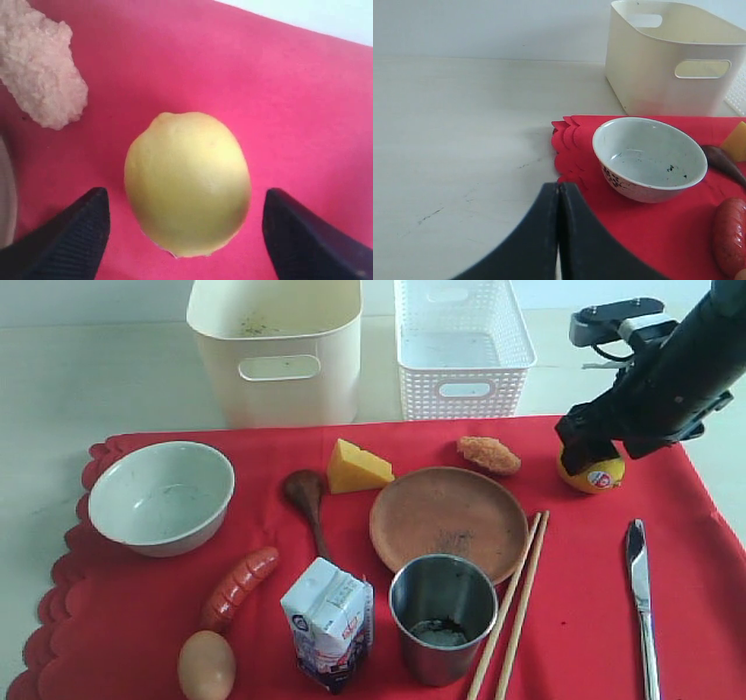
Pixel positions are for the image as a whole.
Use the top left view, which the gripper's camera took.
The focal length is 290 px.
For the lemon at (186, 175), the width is 5.5 centimetres.
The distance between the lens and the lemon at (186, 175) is 10.8 centimetres.
